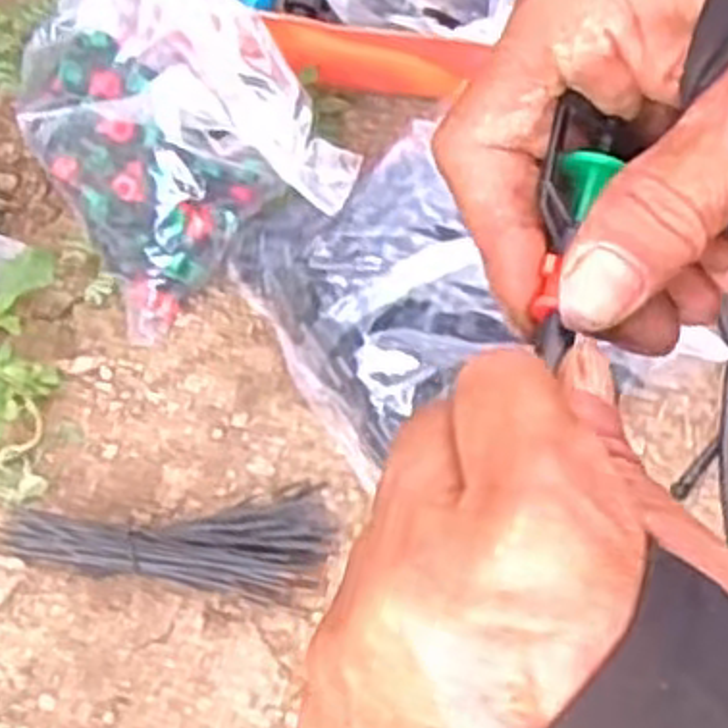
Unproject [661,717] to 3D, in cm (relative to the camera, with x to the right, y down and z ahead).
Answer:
(4.7, 5.6, 19.6)

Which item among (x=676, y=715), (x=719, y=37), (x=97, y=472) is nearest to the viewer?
(x=676, y=715)

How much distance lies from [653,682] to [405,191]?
474 mm

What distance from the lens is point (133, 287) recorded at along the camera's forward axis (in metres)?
0.697

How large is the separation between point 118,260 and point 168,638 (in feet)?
0.698

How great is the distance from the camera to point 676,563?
21.3 cm

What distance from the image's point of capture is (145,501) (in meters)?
0.653

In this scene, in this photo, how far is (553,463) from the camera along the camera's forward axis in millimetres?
200

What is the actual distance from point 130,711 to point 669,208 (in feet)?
1.424

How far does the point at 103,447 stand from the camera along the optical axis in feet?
2.164

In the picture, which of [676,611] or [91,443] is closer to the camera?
[676,611]

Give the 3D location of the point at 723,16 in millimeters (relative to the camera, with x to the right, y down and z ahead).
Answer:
(71, -68, 238)

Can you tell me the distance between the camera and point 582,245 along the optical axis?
247 millimetres

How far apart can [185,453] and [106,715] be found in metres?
0.140

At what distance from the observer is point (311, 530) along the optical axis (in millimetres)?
628

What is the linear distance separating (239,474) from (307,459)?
0.121ft

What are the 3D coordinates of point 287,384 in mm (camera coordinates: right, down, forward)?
(-42, 11, 670)

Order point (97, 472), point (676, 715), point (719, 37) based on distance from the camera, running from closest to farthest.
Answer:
point (676, 715)
point (719, 37)
point (97, 472)

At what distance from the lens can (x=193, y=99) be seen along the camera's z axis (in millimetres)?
660

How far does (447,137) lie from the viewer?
0.258 meters

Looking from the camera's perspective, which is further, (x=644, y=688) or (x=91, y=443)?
(x=91, y=443)

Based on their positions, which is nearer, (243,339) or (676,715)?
(676,715)

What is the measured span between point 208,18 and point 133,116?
0.074 m
